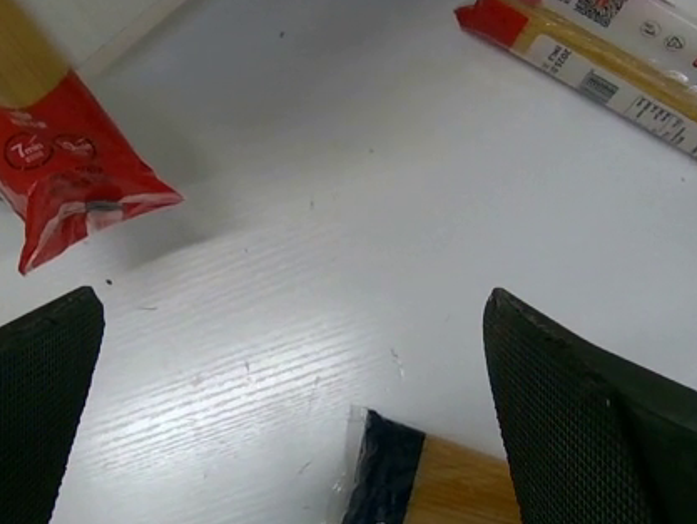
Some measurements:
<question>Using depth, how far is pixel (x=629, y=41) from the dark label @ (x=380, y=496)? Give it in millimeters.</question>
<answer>Approximately 291 mm</answer>
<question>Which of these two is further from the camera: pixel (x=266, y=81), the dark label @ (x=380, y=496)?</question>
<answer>Pixel (x=266, y=81)</answer>
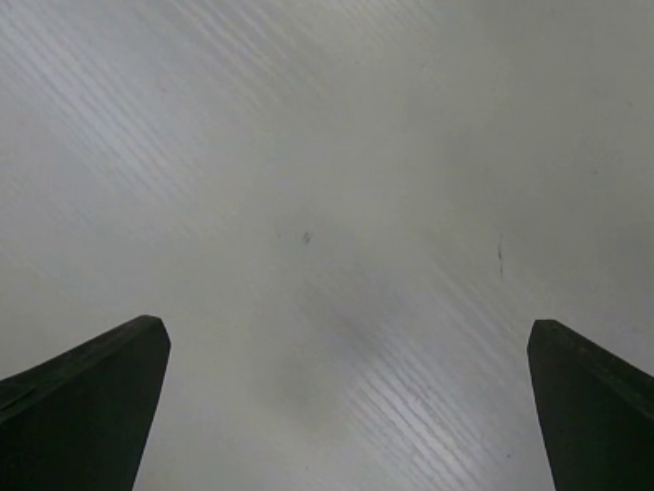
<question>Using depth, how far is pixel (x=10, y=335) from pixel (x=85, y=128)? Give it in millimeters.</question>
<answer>Approximately 97 mm</answer>
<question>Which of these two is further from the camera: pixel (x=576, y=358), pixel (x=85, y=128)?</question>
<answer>Pixel (x=85, y=128)</answer>
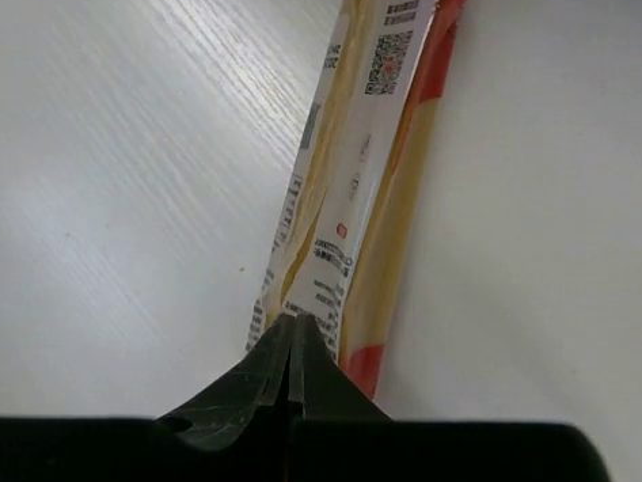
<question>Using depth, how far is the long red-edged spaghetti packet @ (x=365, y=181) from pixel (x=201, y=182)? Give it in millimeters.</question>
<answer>Approximately 94 mm</answer>
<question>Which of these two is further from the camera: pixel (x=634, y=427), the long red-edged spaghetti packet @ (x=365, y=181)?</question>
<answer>Pixel (x=634, y=427)</answer>
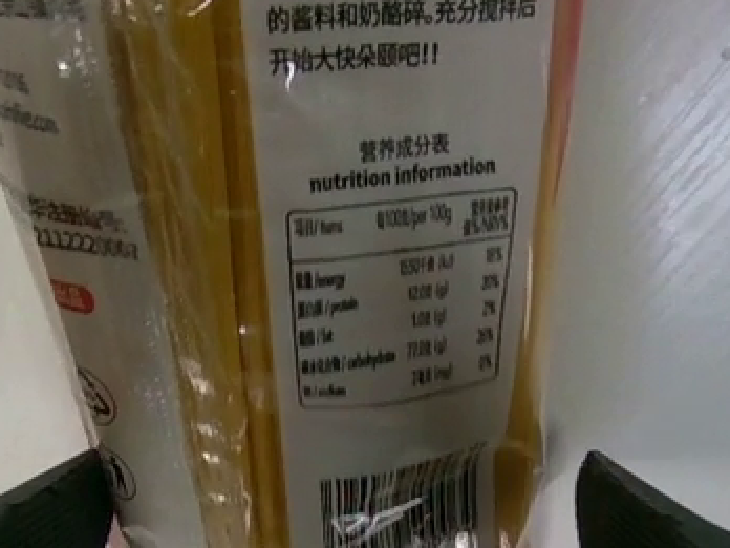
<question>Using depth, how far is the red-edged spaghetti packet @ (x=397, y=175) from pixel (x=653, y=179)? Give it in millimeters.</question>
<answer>Approximately 50 mm</answer>
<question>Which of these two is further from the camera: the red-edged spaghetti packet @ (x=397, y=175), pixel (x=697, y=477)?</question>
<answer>Pixel (x=697, y=477)</answer>
